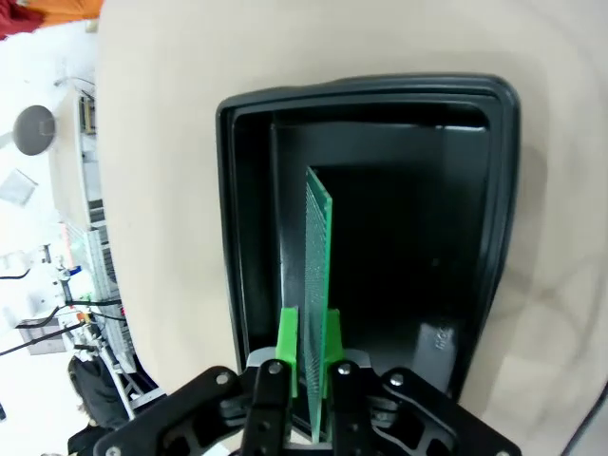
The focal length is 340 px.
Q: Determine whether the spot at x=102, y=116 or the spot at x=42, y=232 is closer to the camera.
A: the spot at x=102, y=116
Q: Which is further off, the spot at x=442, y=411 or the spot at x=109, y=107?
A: the spot at x=109, y=107
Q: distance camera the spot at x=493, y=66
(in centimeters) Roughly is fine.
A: 10 centimeters
